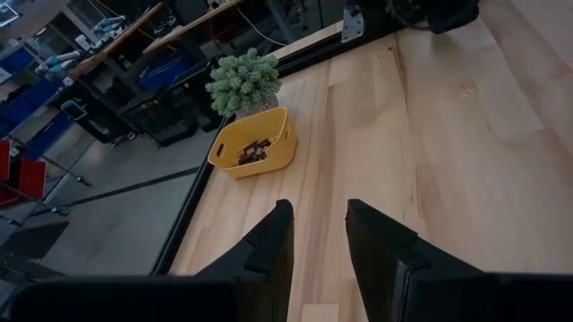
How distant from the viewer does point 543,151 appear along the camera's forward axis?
0.961ft

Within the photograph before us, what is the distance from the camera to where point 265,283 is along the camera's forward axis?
56 millimetres

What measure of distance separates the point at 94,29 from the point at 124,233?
8.437 ft

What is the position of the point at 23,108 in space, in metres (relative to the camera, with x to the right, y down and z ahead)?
(-3.376, -0.702, 3.663)

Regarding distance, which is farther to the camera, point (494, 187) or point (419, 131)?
point (419, 131)

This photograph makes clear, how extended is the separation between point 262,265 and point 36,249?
3974 mm

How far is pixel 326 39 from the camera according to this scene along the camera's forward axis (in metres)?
0.698

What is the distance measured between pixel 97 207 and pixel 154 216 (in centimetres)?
110.0

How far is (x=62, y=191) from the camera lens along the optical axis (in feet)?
11.744

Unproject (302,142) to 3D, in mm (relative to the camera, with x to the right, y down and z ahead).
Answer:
(24, -37, 508)

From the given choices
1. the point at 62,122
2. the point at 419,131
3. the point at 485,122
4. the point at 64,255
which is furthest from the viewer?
the point at 62,122

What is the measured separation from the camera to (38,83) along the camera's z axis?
377.0cm

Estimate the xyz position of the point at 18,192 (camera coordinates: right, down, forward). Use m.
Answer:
(-2.671, 0.288, 2.841)

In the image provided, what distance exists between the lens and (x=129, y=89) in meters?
3.239

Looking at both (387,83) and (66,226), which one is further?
(66,226)

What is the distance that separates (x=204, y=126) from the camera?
277.6cm

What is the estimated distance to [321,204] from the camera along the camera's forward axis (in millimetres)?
394

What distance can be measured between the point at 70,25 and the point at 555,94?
5.475 metres

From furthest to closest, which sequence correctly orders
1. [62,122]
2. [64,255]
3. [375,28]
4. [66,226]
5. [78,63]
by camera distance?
[62,122] > [78,63] > [66,226] > [64,255] > [375,28]

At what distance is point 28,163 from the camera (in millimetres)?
2968

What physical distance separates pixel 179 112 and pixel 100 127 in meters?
1.646

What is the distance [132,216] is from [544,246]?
2.701m

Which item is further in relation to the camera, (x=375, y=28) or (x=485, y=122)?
(x=375, y=28)
